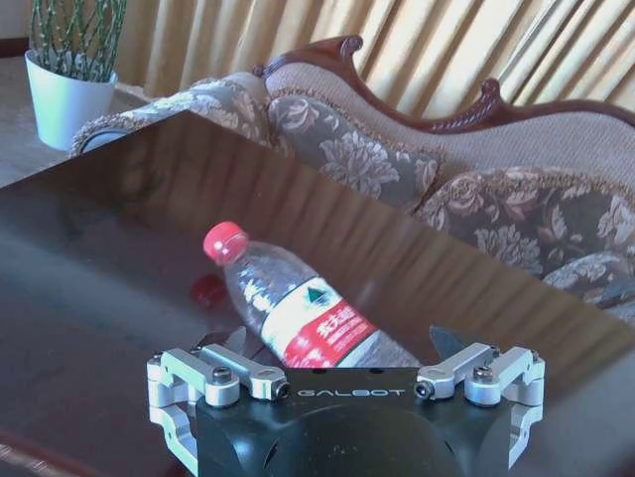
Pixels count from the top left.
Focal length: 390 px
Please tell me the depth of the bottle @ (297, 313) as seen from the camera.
~0.254 m
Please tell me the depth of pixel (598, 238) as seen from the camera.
~1.409 m
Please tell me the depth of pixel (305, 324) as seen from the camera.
~0.249 m
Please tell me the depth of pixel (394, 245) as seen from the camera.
~0.492 m
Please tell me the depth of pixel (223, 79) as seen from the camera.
~1.461 m
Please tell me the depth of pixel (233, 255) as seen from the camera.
~0.297 m
